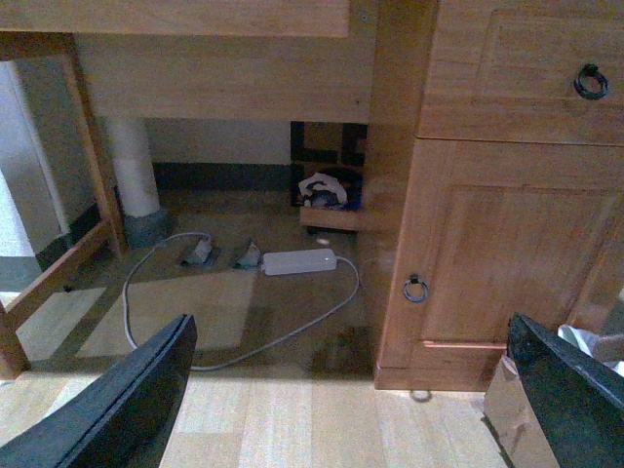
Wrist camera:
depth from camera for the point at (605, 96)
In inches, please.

19.5 inches.

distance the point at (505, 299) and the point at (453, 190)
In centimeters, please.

23.1 centimeters.

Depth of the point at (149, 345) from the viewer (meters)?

0.081 meters.

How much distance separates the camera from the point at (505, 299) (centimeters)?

66.1 centimeters.

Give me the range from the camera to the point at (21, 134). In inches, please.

35.3 inches.

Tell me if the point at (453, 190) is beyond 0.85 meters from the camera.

No.

